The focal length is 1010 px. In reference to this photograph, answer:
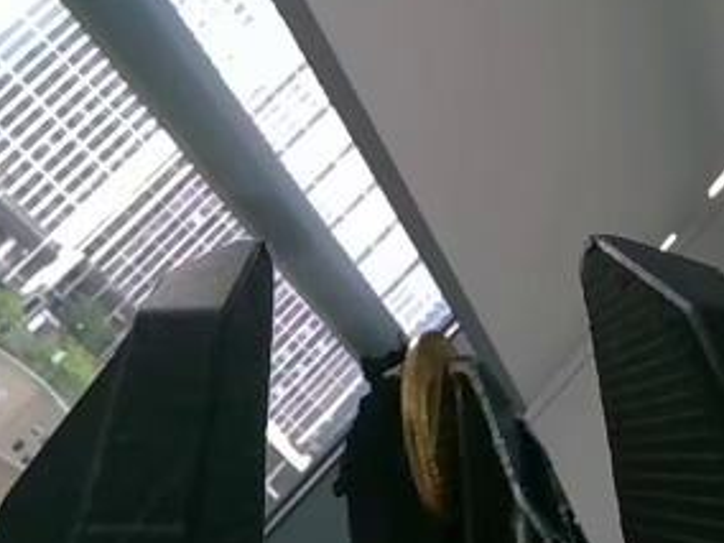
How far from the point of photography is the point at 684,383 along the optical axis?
8.0 cm

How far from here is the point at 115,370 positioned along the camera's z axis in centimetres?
7.4

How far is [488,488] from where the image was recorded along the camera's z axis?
107mm

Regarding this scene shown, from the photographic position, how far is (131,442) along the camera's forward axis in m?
0.07

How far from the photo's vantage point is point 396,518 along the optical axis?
0.11m

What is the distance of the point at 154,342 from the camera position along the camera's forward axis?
7.7 cm

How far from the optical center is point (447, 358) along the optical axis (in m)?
0.12

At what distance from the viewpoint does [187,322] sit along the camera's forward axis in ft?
0.26

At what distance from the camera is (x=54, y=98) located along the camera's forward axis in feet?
3.77
